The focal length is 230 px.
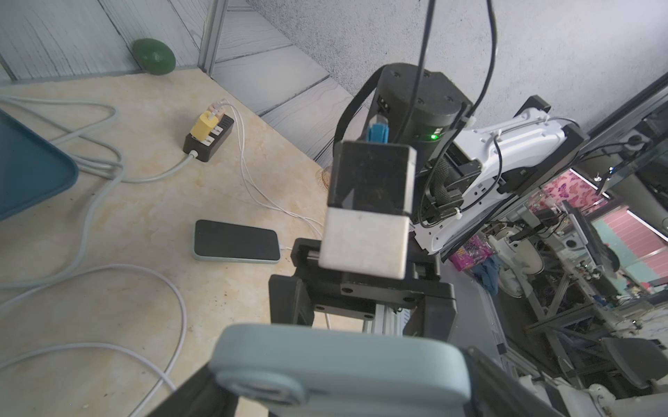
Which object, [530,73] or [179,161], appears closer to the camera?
[179,161]

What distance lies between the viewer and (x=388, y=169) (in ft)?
0.27

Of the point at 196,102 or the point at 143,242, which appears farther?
the point at 196,102

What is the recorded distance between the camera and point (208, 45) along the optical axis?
65.4 cm

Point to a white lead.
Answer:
(287, 248)

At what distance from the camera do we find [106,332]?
0.26 metres

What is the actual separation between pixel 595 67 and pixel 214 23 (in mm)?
976

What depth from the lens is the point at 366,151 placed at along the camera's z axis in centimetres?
8.6

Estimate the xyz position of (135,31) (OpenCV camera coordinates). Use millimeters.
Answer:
(-430, -367, 490)

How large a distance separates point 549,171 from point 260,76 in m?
0.74

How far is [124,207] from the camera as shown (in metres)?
0.35

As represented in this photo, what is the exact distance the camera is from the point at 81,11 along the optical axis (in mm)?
403

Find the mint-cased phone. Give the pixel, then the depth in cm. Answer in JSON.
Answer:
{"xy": [237, 240], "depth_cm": 41.5}

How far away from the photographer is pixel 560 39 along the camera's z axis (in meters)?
0.56

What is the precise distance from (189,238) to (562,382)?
1138 mm

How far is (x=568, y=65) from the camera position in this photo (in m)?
0.58

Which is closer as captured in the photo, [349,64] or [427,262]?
[427,262]

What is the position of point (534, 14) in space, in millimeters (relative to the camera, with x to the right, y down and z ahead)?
(452, -447, 546)

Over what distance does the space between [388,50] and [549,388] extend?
3.511ft
